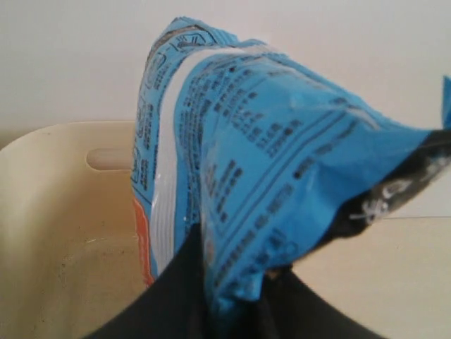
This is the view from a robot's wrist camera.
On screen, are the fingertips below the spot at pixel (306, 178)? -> yes
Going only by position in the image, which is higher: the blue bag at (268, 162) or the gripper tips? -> the blue bag at (268, 162)
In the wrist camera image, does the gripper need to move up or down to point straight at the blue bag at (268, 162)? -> up
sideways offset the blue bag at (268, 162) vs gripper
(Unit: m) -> 0.009 to the right
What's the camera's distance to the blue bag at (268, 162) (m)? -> 0.072
